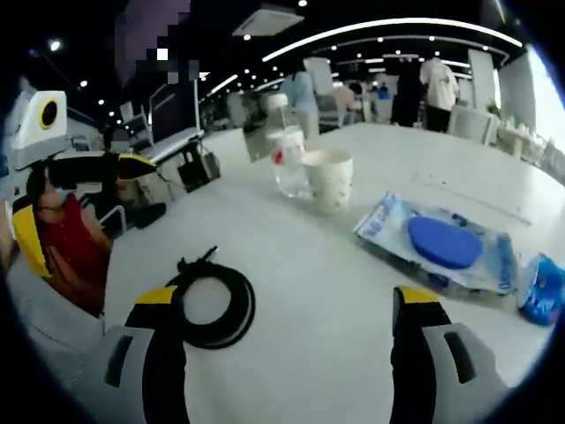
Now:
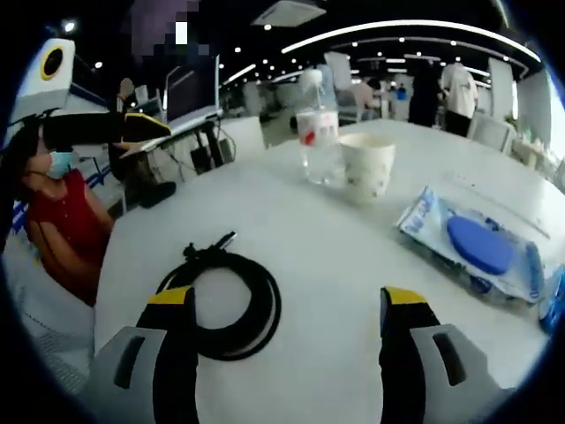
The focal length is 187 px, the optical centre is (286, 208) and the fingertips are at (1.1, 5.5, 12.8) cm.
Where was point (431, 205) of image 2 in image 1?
[391, 209]
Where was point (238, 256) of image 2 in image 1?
[221, 266]
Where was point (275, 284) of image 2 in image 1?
[251, 287]
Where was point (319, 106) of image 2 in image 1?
[284, 127]
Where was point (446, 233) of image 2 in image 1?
[406, 234]
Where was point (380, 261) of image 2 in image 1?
[340, 264]
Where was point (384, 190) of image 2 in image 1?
[347, 198]
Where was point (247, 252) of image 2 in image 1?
[228, 262]
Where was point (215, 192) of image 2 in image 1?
[202, 210]
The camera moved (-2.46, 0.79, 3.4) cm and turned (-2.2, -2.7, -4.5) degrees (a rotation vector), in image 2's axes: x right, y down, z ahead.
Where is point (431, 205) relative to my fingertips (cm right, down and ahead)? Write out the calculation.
Match in image 1: (391, 209)
Lens distortion: too large to triangulate
Depth ≈ 17.0 cm
Right of the camera ≈ 16.9 cm
Down from the camera ≈ -0.3 cm
From the fingertips = (right, down, depth) - fingertips = (16.9, -0.3, 17.0) - (1.1, 5.5, 12.8) = (15.8, -5.8, 4.2) cm
Between the fingers? no
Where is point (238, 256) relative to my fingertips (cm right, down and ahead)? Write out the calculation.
Match in image 1: (221, 266)
Lens distortion: too large to triangulate
Depth ≈ 17.1 cm
Right of the camera ≈ -4.5 cm
Down from the camera ≈ 4.6 cm
From the fingertips = (right, down, depth) - fingertips = (-4.5, 4.6, 17.1) - (1.1, 5.5, 12.8) = (-5.6, -0.9, 4.3) cm
Between the fingers? no
